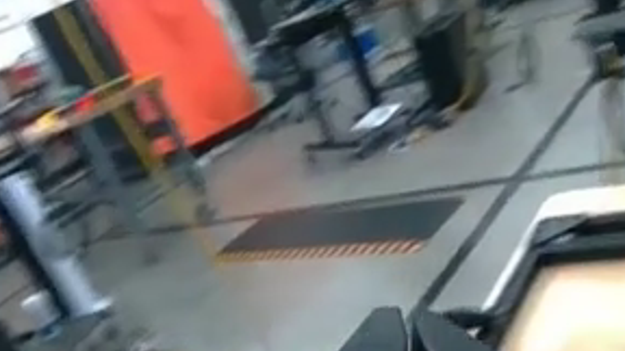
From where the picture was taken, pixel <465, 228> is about 3.05 metres away.
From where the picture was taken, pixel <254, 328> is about 2.97 metres away.
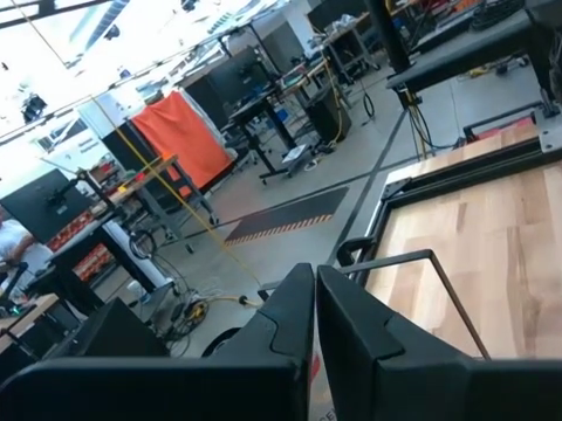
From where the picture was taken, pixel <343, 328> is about 0.07 metres away.
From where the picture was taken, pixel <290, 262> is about 2.79 metres away.
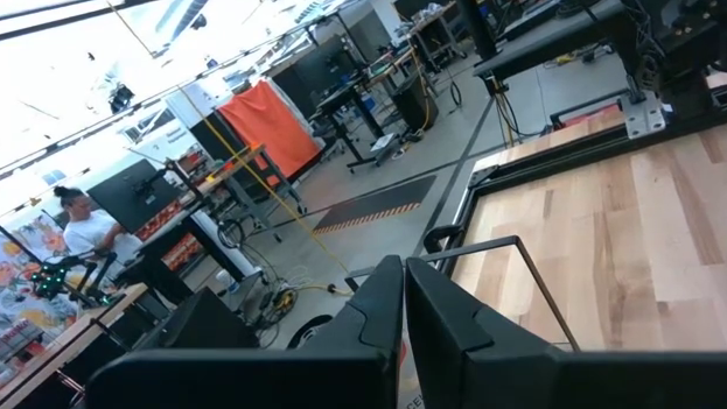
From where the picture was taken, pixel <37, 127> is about 4.03 metres away.
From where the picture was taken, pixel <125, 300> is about 2.36 metres away.
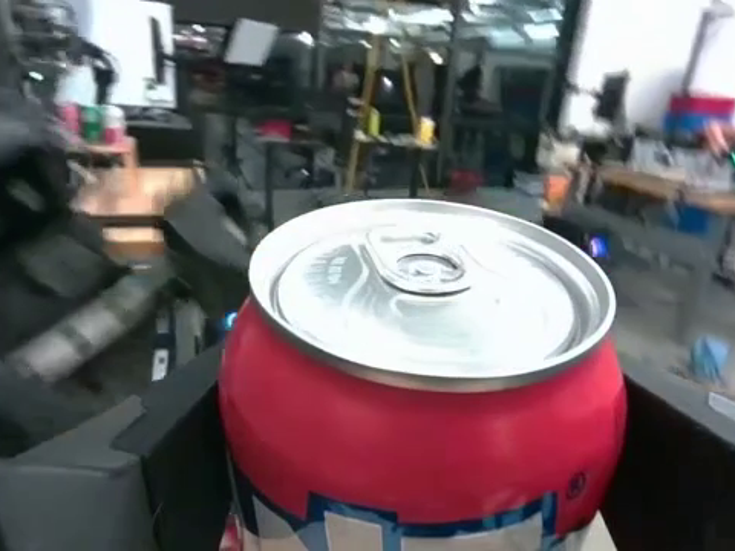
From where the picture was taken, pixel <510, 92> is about 4.32 metres away.
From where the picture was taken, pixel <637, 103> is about 3.69 metres away.
